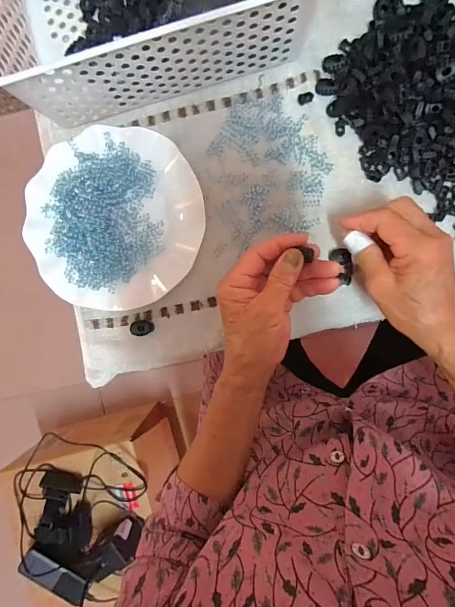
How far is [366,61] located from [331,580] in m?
0.44

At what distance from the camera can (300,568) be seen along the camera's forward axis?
24.4cm

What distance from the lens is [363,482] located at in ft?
0.99

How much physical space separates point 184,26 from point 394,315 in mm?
286

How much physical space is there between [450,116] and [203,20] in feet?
0.79

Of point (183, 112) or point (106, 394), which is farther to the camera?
point (106, 394)

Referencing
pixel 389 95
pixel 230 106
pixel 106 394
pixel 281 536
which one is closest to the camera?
pixel 281 536

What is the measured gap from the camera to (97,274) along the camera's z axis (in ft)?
1.24

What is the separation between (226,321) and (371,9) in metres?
0.35

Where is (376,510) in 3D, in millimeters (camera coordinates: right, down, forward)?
(118, 164, 289)

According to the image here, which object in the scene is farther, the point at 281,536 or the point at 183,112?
the point at 183,112

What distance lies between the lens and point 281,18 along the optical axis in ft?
1.00

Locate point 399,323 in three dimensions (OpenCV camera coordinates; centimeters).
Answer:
(14.4, 1.7, 30.5)

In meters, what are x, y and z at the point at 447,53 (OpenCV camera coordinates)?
(0.198, -0.226, 0.329)

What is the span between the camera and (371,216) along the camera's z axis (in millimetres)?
315

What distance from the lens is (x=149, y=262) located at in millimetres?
387

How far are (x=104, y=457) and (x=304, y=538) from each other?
0.51 meters

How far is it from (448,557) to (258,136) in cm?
39.4

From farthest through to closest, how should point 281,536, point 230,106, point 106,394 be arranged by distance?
point 106,394 > point 230,106 > point 281,536

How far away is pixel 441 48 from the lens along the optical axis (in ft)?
1.08

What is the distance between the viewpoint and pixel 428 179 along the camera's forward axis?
36.9 cm

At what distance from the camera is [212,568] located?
27.2 cm

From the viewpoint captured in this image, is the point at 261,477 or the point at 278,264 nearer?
the point at 278,264
